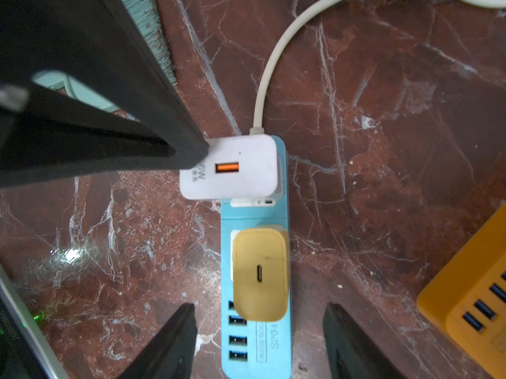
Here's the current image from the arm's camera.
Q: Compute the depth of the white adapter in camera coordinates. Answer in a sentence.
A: The depth at the white adapter is 10.4 centimetres.
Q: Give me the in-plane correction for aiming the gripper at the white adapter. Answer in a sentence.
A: To face the white adapter head-on, the hand should translate 1.1 centimetres to the left and 5.0 centimetres up.
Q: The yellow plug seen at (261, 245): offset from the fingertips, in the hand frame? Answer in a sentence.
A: The move that takes the tool tip to the yellow plug seen at (261, 245), in its own frame, is 0.0 centimetres to the right, 1.7 centimetres up and 2.2 centimetres forward.
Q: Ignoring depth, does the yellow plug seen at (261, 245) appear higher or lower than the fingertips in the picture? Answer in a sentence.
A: The yellow plug seen at (261, 245) is higher in the picture.
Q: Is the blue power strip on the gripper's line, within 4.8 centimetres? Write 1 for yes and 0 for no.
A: 0
